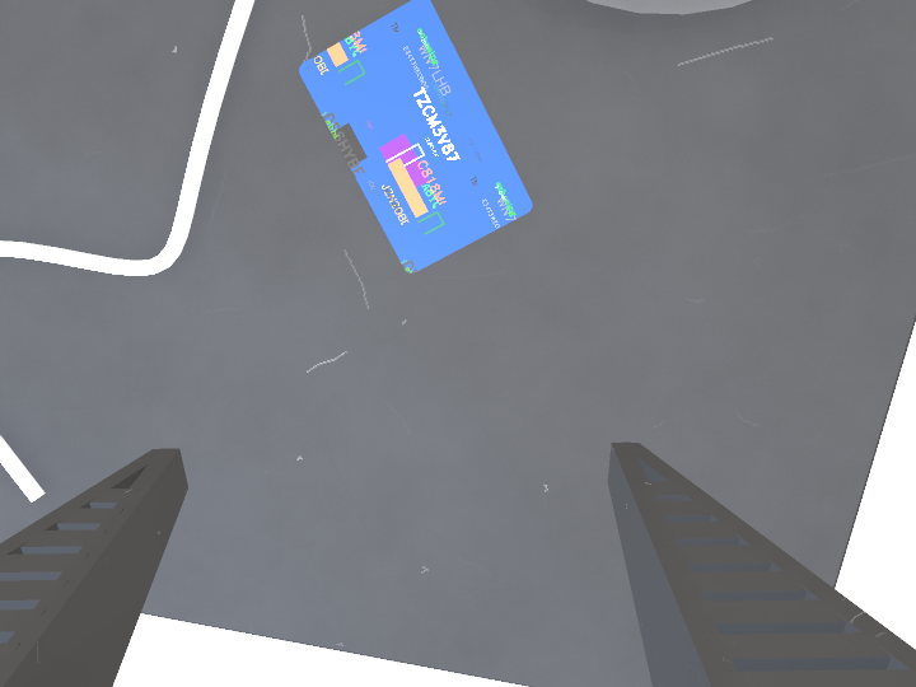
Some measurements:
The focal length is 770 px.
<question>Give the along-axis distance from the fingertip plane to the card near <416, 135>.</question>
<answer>Roughly 0.178 m</answer>
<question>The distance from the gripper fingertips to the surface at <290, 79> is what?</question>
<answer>Roughly 0.196 m</answer>
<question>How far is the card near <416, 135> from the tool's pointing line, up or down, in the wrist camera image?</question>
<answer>Up by 0.017 m</answer>
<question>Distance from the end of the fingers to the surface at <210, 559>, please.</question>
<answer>Roughly 0.218 m</answer>
